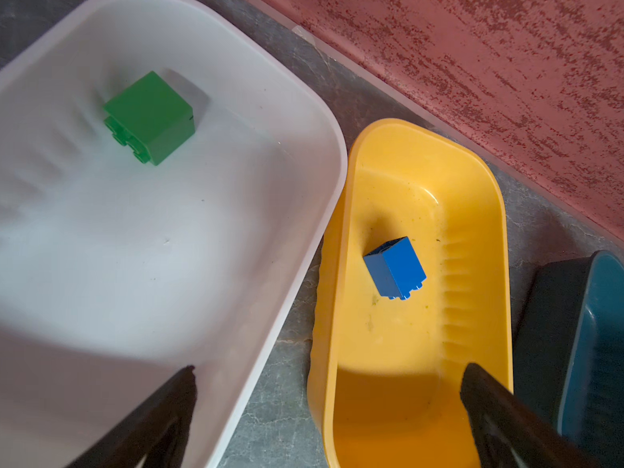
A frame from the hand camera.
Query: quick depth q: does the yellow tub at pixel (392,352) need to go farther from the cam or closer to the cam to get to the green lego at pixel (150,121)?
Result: closer
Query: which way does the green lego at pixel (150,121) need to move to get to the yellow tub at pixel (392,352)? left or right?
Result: right
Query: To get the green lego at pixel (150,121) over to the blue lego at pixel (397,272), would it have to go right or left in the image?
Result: right
